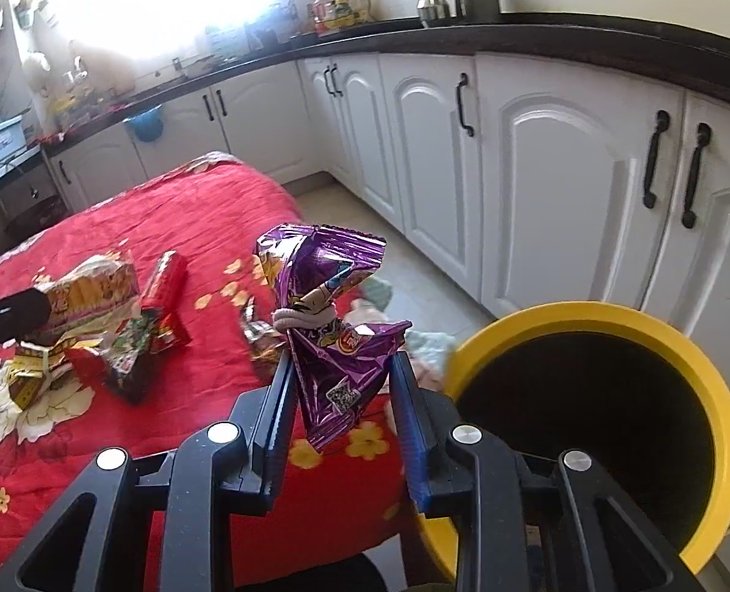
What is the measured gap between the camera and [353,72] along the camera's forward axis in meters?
1.021

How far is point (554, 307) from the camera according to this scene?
0.310 meters

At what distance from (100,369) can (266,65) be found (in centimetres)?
162.5

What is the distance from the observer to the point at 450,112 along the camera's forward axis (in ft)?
2.278

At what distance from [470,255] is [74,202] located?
5.622 ft

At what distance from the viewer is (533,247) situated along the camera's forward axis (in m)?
0.643

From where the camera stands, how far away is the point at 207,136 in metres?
1.471

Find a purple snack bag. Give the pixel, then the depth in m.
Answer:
(327,335), 0.121 m

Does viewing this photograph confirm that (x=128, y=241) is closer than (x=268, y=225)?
No

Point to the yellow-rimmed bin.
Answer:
(715, 395)

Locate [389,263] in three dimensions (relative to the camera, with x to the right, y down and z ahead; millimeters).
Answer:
(84, -111, 1260)

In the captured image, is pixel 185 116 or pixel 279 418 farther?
pixel 185 116

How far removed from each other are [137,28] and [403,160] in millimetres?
1831

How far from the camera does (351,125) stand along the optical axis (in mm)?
1241

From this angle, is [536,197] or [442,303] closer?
[536,197]

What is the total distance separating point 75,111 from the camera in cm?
137.8

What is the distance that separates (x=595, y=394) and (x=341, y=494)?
0.275m

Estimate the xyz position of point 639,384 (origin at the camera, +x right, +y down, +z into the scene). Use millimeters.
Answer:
(261, 88, 278)

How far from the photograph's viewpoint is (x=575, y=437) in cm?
35.9
